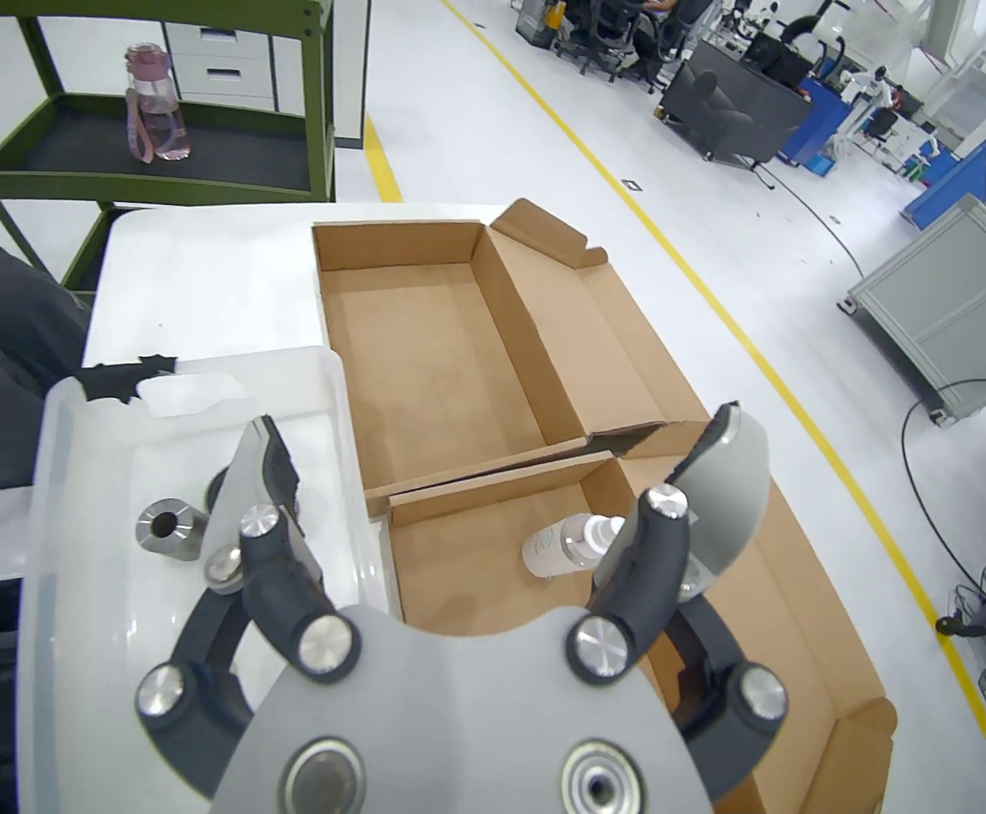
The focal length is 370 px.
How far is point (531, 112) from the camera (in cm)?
252.3
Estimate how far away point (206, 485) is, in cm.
31.9
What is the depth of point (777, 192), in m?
3.16
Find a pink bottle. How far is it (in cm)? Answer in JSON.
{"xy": [152, 99], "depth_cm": 70.3}
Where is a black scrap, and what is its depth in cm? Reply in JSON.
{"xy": [128, 376], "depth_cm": 25.6}
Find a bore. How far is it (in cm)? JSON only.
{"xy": [165, 526], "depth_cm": 26.1}
